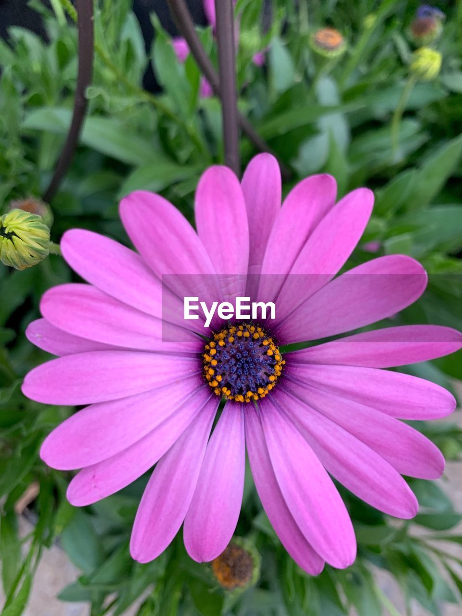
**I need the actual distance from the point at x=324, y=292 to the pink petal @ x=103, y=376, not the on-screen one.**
41 mm

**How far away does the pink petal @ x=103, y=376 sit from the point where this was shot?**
118 mm

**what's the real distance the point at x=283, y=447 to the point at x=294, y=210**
44 mm

